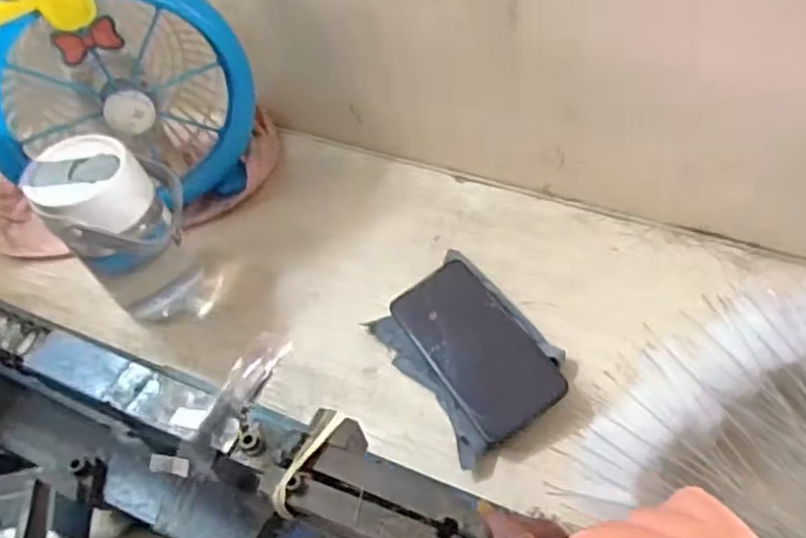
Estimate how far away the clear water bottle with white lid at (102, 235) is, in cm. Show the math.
Edges: (41, 151), (187, 309)
Actual size parallel to the image plane: about 18.2 cm
Size in pixels = sqrt((187 - 41)^2 + (309 - 151)^2) = 215 px
Focal length: about 670 px
Distance = focal length * actual size / size in pixels = 670 * 18.2 / 215 = 56.7 cm
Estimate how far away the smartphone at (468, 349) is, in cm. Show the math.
Edges: (428, 275), (536, 419)
Actual size parallel to the image plane: about 14.6 cm
Size in pixels = sqrt((536 - 428)^2 + (419 - 275)^2) = 180 px
Distance = focal length * actual size / size in pixels = 670 * 14.6 / 180 = 54.3 cm
